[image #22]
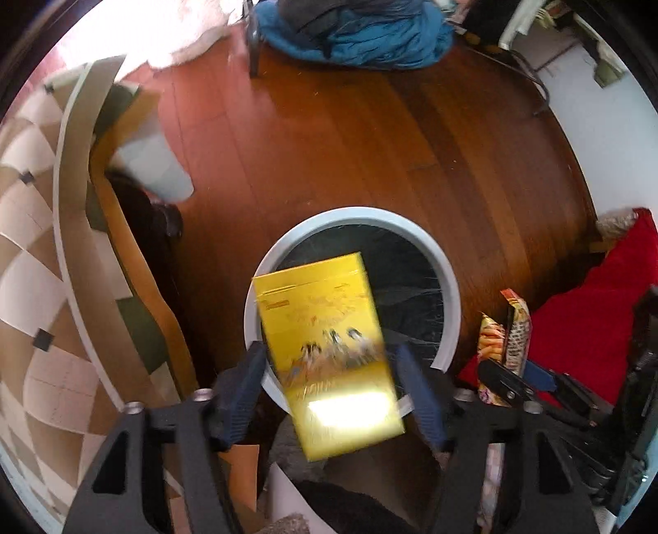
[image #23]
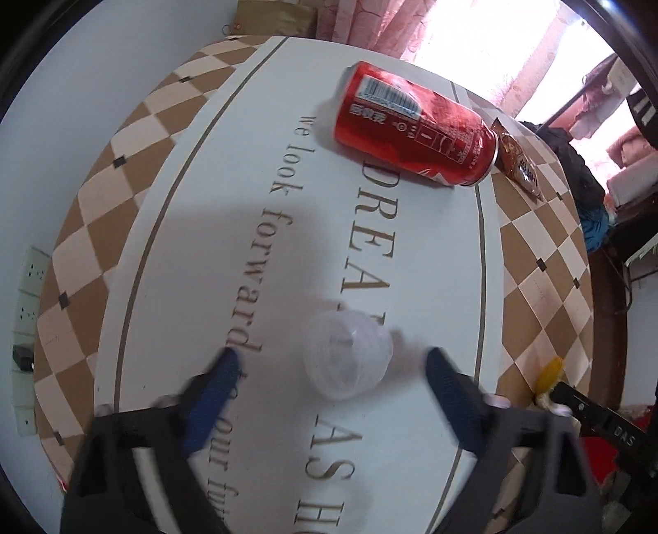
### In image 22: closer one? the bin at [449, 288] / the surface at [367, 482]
the bin at [449, 288]

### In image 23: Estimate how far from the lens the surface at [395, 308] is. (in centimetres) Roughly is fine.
about 14 centimetres

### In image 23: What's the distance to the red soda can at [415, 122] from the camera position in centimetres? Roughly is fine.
about 12 centimetres

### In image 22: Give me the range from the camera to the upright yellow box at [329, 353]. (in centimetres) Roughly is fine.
about 10 centimetres

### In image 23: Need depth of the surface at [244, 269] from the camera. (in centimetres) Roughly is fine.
about 13 centimetres

